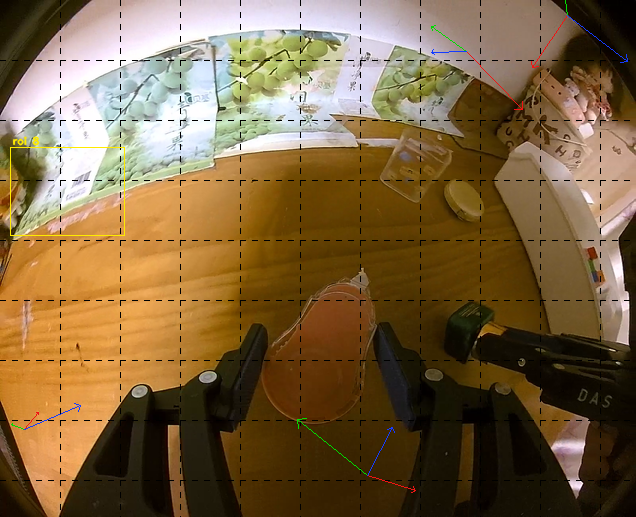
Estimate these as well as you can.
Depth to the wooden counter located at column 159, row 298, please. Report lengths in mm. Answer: Somewhere near 151 mm.
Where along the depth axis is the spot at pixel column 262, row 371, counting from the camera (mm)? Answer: The depth is 103 mm.
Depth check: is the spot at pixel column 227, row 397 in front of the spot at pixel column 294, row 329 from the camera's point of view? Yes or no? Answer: Yes.
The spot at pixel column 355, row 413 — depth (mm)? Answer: Roughly 145 mm.
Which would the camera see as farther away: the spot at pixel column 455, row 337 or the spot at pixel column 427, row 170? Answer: The spot at pixel column 427, row 170, it's more distant.
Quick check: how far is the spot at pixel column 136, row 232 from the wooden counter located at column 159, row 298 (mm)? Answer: Straight line: 67 mm.
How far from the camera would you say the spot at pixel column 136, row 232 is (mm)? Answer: It's roughly 166 mm from the lens.
